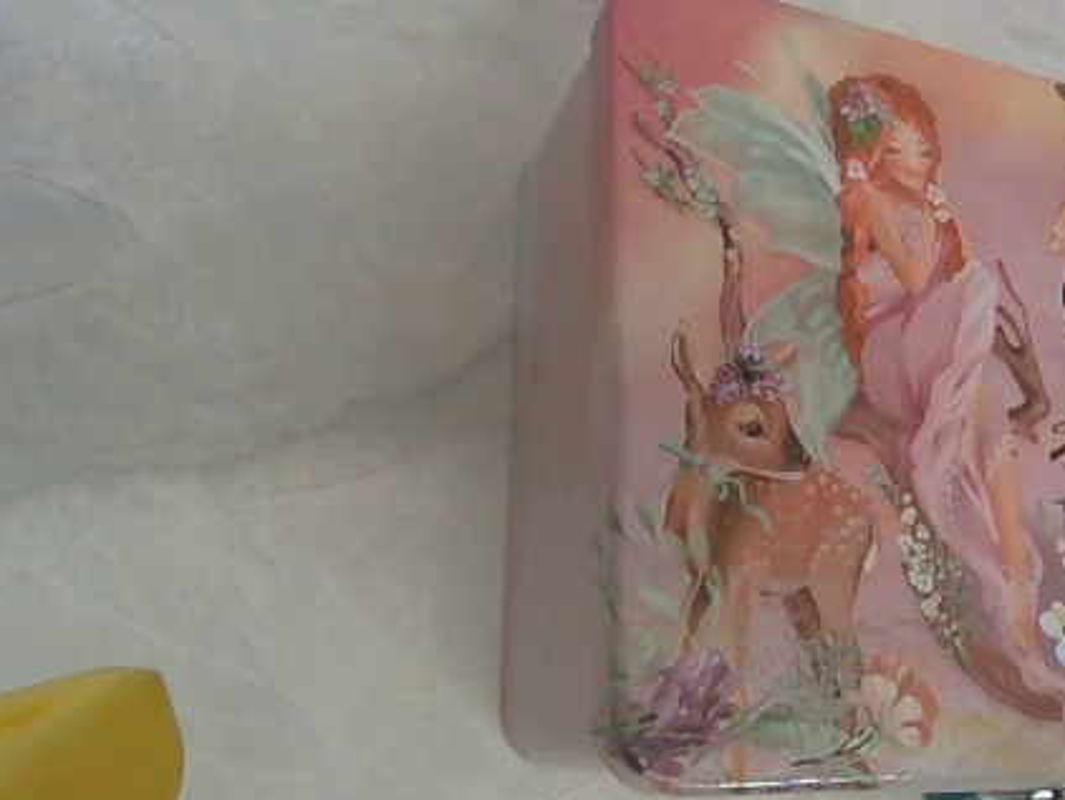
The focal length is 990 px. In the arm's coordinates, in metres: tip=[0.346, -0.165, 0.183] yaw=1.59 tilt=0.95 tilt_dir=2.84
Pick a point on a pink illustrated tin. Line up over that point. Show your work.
Pink illustrated tin: at (957, 394)
Going straight down, the gripper lands at: (382, 764)
Gap right in the picture ≈ 0.104 m
Gap up in the picture ≈ 0.076 m
Picture right, in the arm's axes = (cos(yaw), sin(yaw)) = (cos(1.59), sin(1.59)) = (-0.019, 1.000)
Picture up, in the arm's axes = (-sin(yaw), cos(yaw)) = (-1.000, -0.019)
Move = gap right × picture right + gap up × picture up = 0.104 × (-0.019, 1.000) + 0.076 × (-1.000, -0.019) = (-0.078, 0.103) m
New position = tip + move = (0.346, -0.165) + (-0.078, 0.103) = (0.268, -0.062) m
Length of the move = √((-0.078)² + 0.103²) = 0.129 m
Lined up before moving (within 0.02 m)? 0.129 ≥ 0.02, so no
